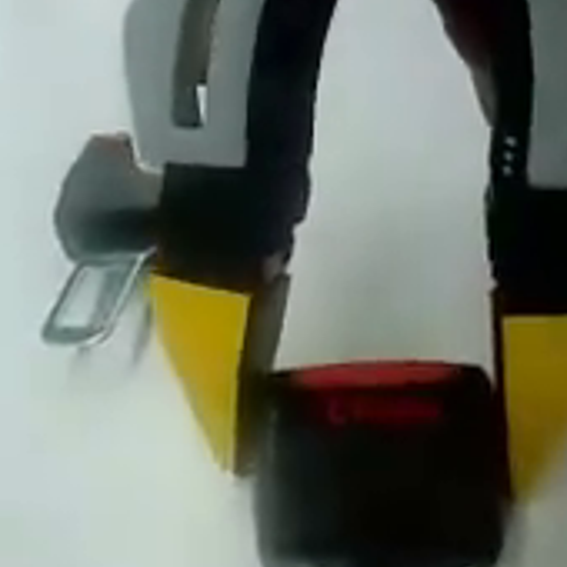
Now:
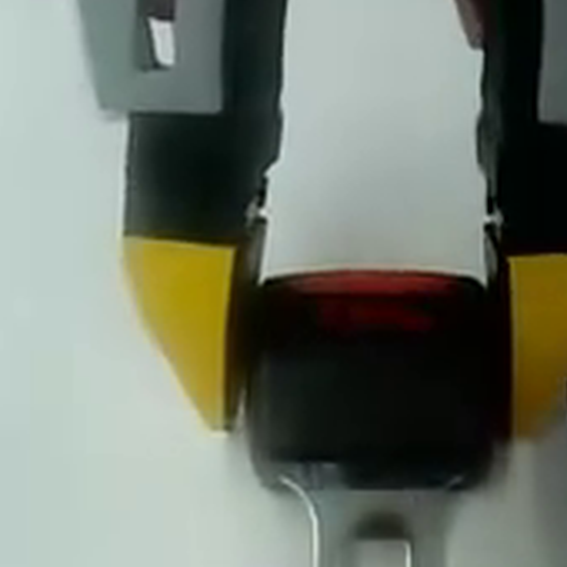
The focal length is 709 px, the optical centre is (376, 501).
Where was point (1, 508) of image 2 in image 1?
out of view
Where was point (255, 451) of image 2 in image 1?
moved
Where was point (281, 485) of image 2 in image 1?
moved
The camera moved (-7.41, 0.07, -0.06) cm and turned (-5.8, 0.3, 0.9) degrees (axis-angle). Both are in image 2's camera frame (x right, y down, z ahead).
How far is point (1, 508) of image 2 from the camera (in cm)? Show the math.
Same point in image 1: out of view, so can't triangulate
Estimated depth ≈ 15.3 cm
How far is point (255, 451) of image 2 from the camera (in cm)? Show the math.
Same point in image 1: it moved, so can't triangulate
Estimated depth ≈ 14.2 cm
